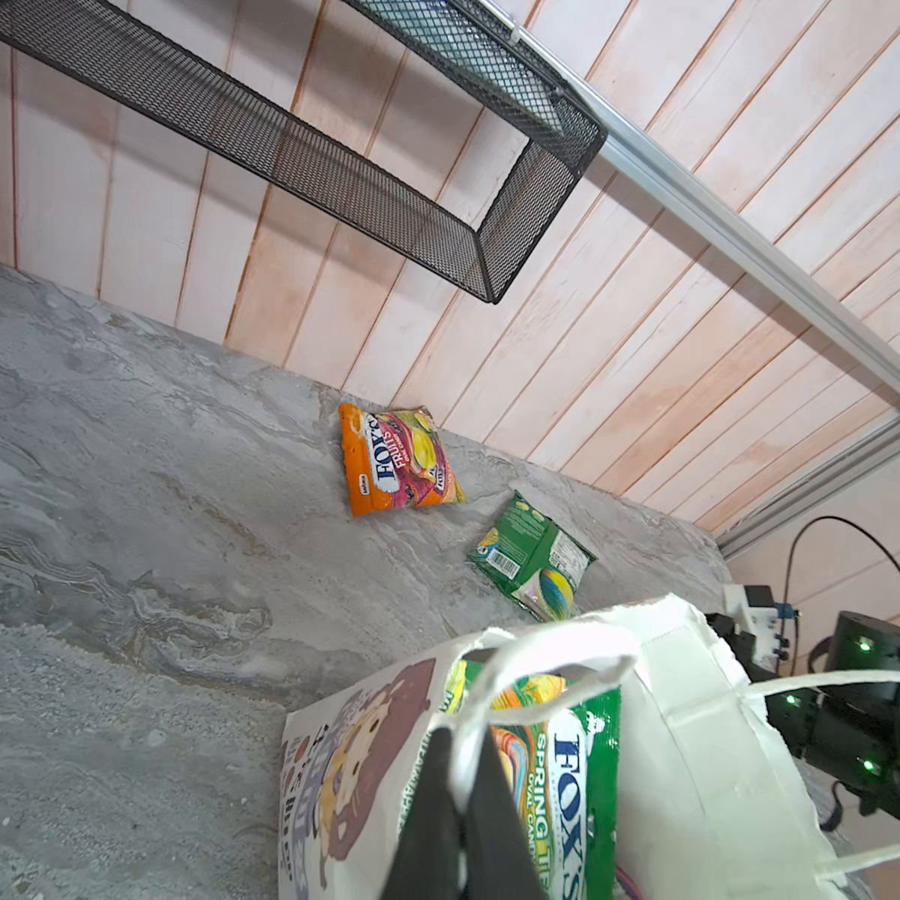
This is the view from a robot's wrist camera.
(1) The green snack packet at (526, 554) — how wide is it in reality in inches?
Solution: 4.7
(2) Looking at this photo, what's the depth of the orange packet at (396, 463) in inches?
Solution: 21.8
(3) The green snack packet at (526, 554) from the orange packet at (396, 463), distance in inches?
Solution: 7.2
